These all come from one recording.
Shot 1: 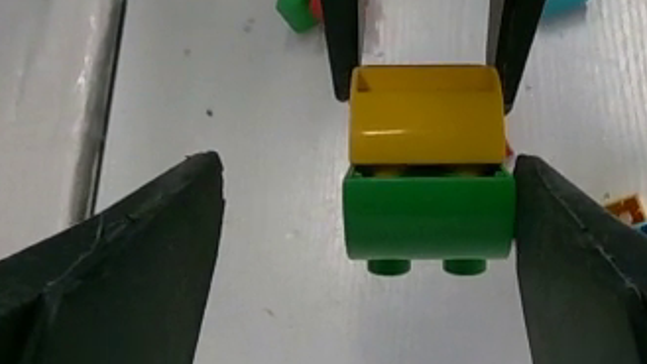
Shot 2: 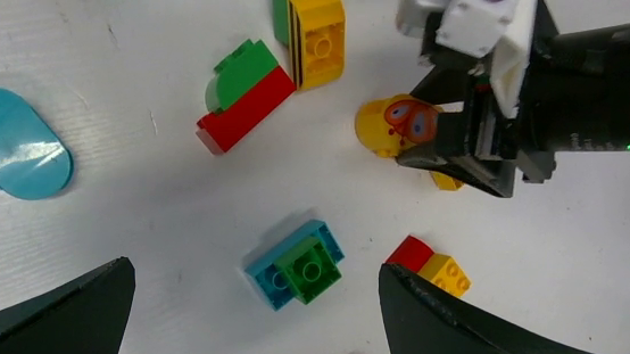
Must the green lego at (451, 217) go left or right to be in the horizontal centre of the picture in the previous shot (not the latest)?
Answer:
left
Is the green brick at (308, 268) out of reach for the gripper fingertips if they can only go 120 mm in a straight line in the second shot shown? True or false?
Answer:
true
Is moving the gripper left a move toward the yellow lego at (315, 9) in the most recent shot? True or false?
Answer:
false
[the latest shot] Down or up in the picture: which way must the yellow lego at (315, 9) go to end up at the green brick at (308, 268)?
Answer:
down
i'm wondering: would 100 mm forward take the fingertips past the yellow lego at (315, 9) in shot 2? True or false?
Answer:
false
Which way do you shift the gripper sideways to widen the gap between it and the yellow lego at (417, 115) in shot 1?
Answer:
left
